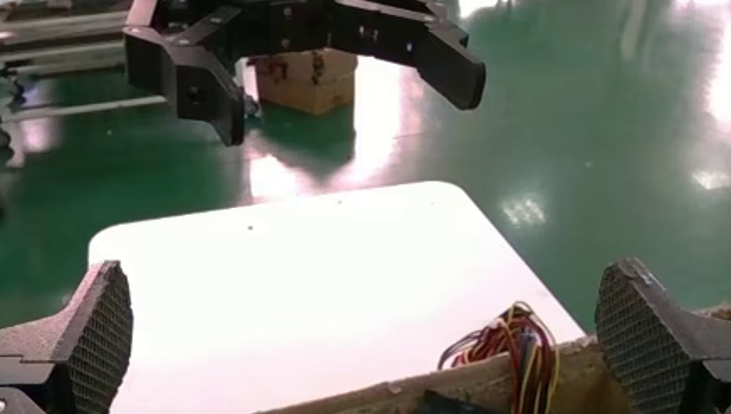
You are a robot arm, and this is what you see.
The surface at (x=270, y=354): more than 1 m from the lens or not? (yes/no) No.
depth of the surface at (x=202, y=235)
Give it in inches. 39.2 in.
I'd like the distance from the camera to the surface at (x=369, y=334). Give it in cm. 82.0 cm.
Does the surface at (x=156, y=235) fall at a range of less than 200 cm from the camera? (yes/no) Yes.
